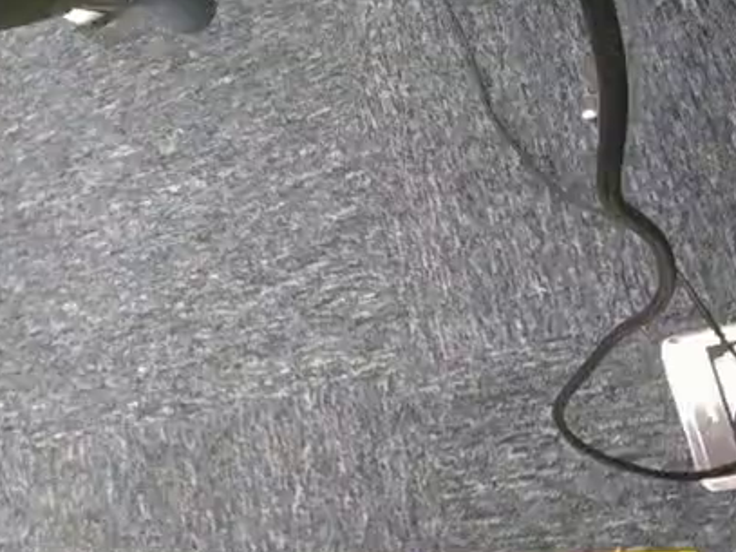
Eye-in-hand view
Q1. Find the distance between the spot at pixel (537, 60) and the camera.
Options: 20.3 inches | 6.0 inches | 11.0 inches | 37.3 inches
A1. 20.3 inches

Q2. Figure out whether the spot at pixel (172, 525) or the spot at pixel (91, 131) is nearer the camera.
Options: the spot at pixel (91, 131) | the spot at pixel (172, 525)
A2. the spot at pixel (172, 525)

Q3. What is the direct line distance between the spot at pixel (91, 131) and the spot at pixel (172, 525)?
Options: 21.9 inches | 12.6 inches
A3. 12.6 inches

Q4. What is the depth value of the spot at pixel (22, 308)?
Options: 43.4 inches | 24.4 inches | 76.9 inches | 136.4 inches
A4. 24.4 inches

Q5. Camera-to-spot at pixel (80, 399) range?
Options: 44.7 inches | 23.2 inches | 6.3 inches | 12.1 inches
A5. 23.2 inches

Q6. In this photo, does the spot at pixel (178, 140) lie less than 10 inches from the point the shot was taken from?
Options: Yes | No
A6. No

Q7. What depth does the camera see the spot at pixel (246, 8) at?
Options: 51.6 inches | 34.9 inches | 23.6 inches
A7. 23.6 inches

